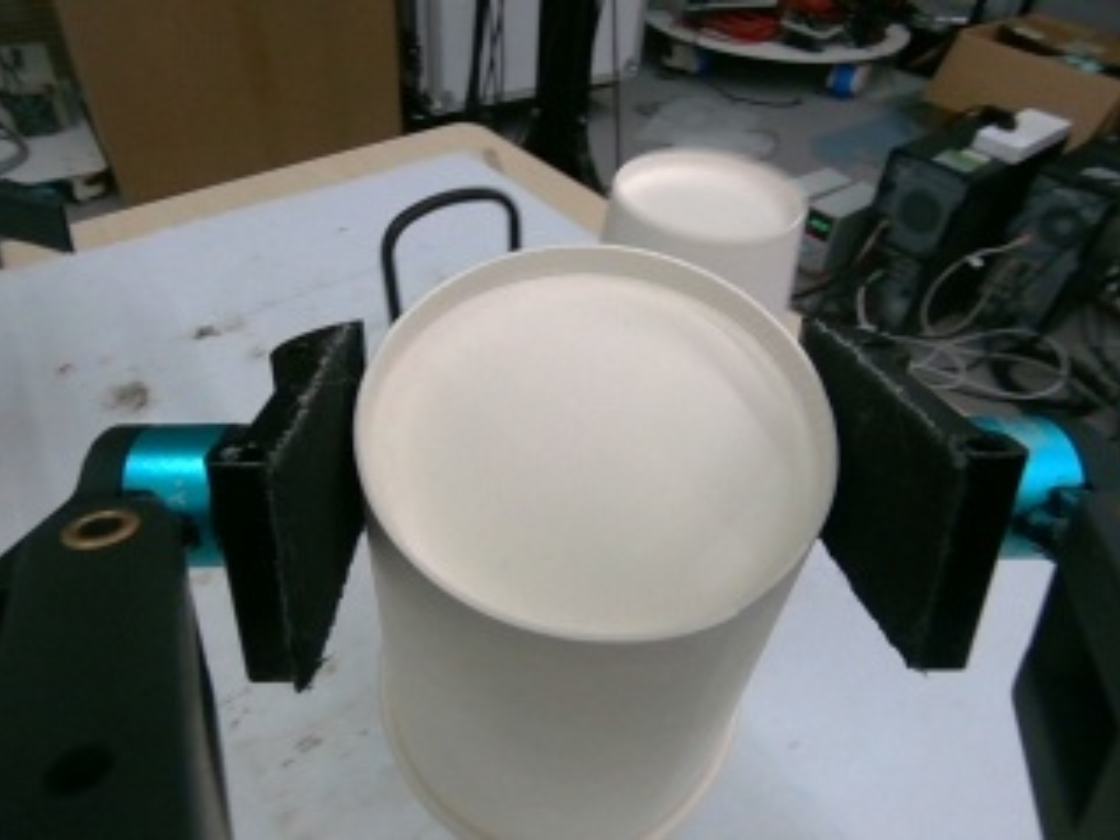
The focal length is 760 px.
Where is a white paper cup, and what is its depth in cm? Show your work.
Pixel: (705, 204)
Endpoints: (617, 172), (797, 251)
Apparent span = sqrt((797 - 617)**2 + (251 - 172)**2) = 197 px
Physical span ~ 5.4 cm
Distance = focal length * physical span / apparent span = 760 * 5.4 / 197 = 20.8 cm
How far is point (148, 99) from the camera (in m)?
1.713
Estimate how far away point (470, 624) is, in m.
0.082
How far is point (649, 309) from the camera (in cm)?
10.6
